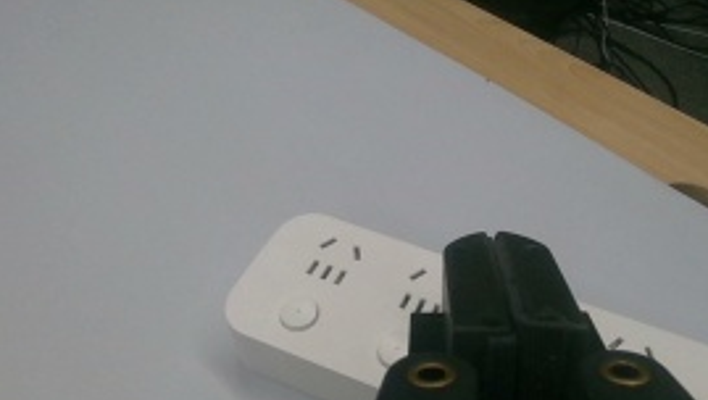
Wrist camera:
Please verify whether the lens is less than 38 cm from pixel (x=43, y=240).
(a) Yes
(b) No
a
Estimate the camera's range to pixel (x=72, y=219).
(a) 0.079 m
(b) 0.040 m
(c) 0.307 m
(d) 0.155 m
c
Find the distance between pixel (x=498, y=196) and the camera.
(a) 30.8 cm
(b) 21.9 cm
a
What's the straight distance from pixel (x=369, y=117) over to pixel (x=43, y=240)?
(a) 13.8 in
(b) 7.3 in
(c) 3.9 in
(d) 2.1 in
b
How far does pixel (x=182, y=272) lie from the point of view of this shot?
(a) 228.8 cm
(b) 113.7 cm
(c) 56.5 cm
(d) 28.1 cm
d
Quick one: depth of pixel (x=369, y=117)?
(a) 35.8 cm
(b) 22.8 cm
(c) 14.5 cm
a
